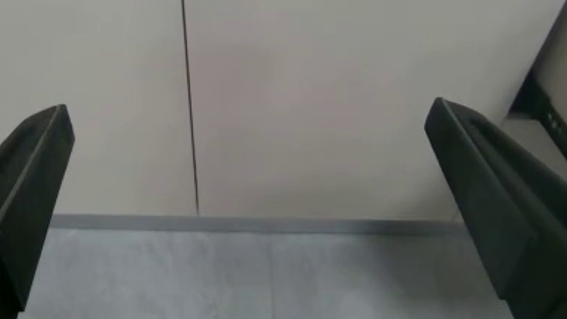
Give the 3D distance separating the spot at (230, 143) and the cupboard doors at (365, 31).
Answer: 8.6 inches or so.
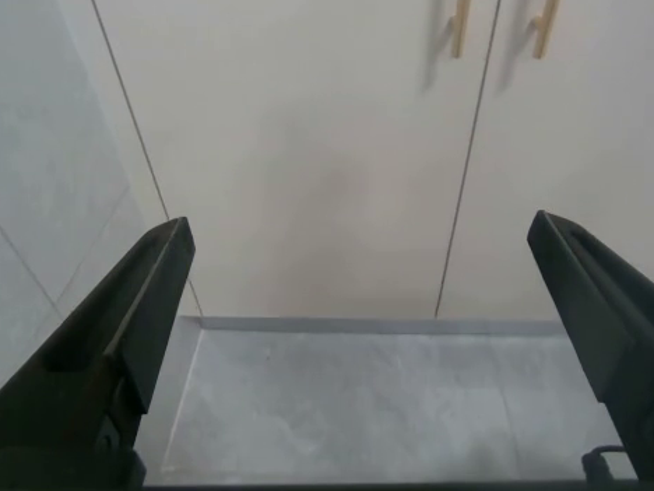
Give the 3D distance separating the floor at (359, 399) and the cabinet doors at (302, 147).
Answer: 16.8 inches or so.
